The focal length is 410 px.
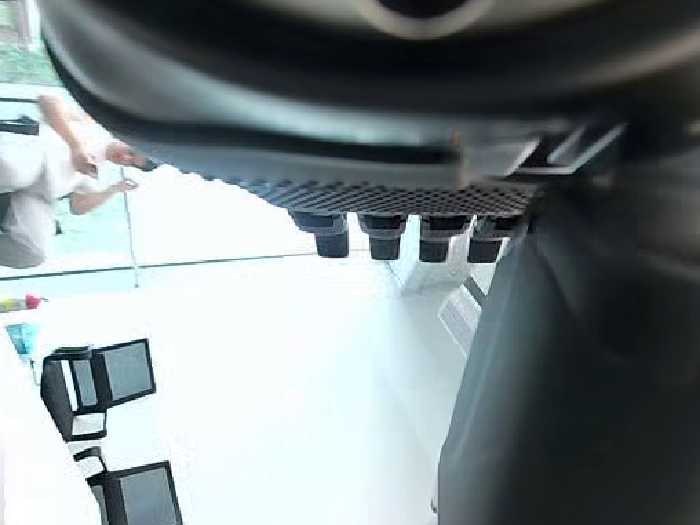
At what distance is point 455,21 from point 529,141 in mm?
17

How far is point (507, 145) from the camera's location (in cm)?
5.3

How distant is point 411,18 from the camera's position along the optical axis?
46 millimetres

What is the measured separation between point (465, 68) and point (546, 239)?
25 mm

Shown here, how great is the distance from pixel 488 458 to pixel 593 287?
0.029 m

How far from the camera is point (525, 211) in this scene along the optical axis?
6.8 centimetres

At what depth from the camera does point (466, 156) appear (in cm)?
5.6

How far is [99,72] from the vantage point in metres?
0.056

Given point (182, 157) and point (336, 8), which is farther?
point (182, 157)

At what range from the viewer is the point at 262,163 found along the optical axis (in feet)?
0.209

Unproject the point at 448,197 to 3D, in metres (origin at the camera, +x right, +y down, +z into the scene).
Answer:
(0.017, -0.011, 0.069)

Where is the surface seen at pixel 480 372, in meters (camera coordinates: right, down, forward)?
(0.021, 0.018, 0.064)

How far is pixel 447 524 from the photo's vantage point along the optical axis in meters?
0.066

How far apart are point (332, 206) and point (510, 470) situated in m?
0.059

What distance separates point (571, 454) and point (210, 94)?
0.065 metres

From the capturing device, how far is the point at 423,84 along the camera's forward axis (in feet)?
0.161

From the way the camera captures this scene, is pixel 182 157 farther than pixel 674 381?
Yes

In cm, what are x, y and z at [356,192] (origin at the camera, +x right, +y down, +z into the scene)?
(0.1, -1.3, 7.7)

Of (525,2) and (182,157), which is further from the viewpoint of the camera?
(182,157)

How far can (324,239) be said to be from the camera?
13.0 centimetres
